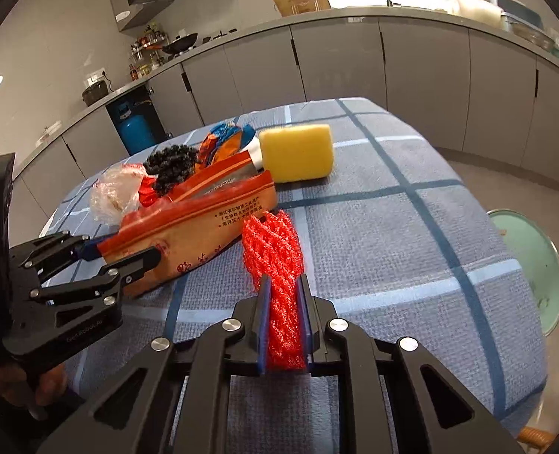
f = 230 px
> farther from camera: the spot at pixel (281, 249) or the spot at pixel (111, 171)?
spot at pixel (111, 171)
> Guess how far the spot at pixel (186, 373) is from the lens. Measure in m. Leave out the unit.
0.064
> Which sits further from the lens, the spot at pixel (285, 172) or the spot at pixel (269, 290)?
spot at pixel (285, 172)
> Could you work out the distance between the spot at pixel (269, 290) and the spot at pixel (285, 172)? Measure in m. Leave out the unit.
0.139
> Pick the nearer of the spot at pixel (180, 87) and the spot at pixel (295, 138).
spot at pixel (295, 138)
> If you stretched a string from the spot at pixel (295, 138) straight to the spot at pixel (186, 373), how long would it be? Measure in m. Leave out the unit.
0.199
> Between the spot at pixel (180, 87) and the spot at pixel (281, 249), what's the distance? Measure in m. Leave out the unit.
1.691
